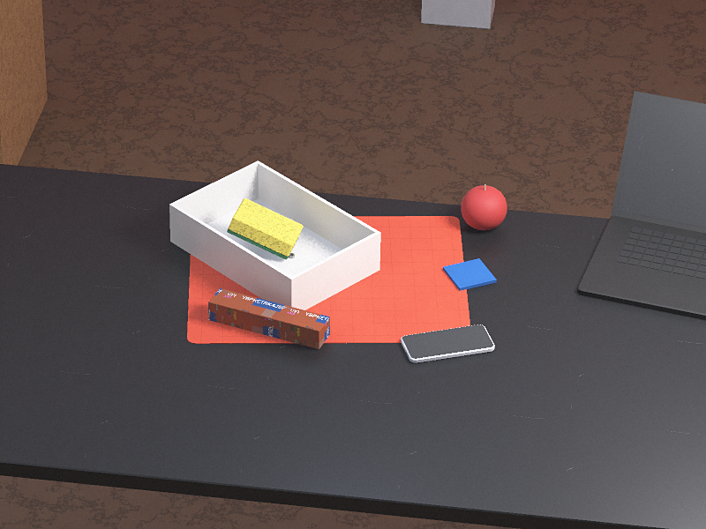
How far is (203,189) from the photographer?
15.309ft

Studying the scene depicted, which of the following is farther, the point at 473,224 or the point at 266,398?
the point at 473,224

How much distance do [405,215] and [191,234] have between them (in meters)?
0.383

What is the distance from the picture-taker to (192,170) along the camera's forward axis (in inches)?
250.78

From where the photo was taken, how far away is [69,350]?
441.2 cm

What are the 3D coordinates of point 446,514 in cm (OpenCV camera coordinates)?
(13.9, 37.1, 411.1)

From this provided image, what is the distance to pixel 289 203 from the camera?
471.1 cm

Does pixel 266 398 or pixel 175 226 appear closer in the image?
pixel 266 398

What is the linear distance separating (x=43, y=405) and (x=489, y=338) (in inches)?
28.32

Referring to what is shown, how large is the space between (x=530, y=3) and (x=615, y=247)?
247.2 centimetres

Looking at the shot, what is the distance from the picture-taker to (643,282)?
457.0 cm

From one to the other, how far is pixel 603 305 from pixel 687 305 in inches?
5.42

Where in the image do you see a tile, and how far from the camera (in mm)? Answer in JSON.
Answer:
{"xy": [469, 274], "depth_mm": 4591}

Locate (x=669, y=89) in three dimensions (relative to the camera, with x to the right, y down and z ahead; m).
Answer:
(0.765, -0.423, 6.700)

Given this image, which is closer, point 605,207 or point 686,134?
point 686,134

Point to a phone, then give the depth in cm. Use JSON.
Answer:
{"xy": [447, 343], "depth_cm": 442.6}

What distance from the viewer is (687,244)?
466.2cm

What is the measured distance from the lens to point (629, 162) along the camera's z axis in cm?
472.4

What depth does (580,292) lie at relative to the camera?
14.941 feet
